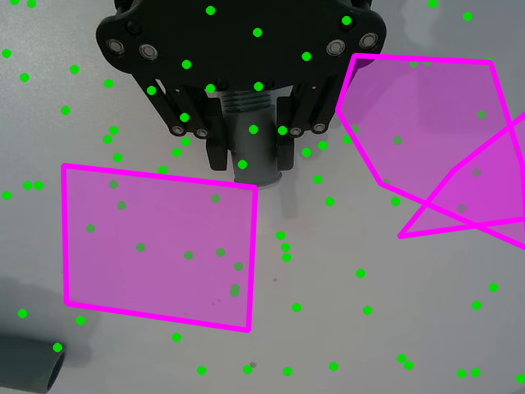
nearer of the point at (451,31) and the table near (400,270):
the point at (451,31)
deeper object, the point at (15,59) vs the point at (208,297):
the point at (208,297)
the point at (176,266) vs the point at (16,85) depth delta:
5.2 cm
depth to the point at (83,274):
24.7 cm
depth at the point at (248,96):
15.8 cm
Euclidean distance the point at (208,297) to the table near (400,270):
14.8 cm
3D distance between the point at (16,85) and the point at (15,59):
1.4 cm
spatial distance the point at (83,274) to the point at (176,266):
7.5 cm
